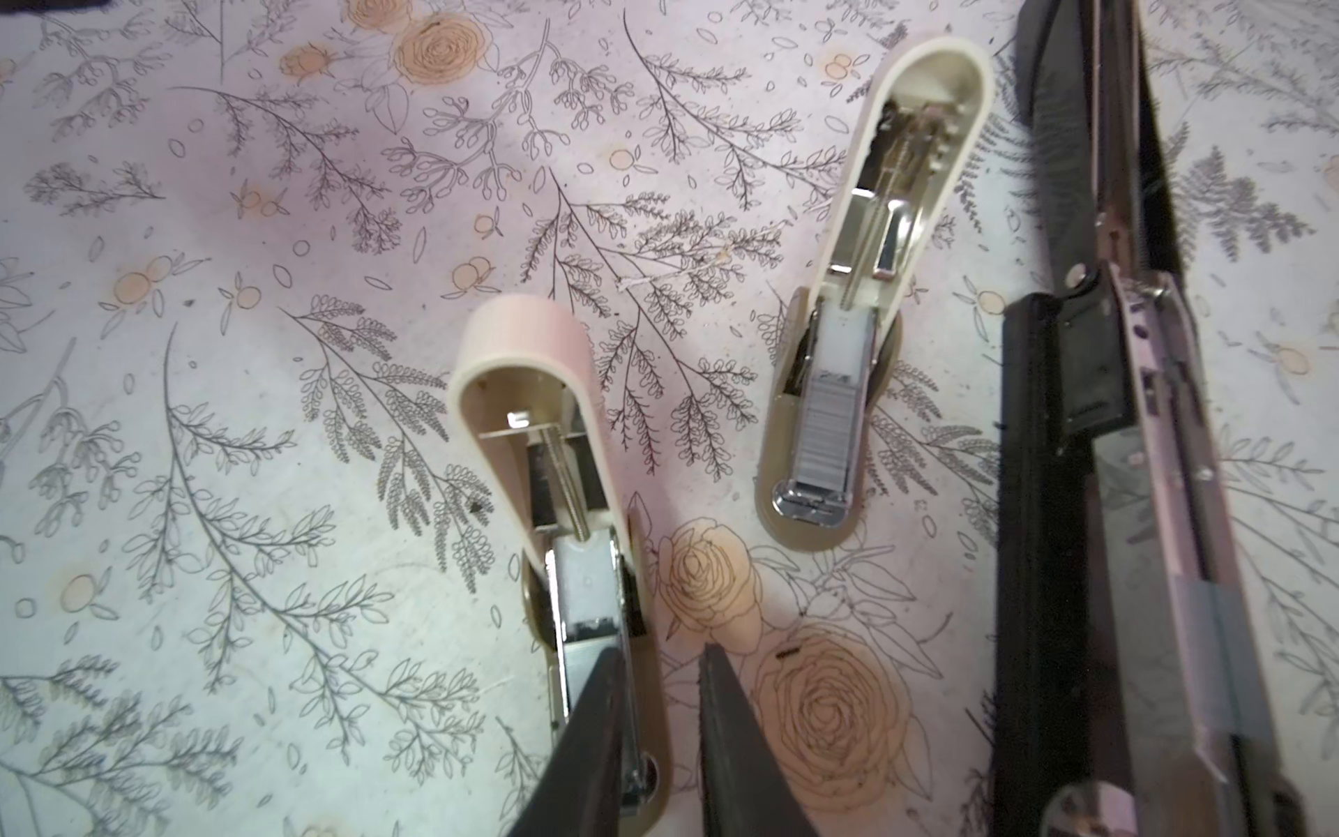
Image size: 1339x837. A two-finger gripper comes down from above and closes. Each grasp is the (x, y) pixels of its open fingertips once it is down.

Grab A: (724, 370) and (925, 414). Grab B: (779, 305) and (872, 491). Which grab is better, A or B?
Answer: A

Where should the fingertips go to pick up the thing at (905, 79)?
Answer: [[739, 356], [919, 399]]

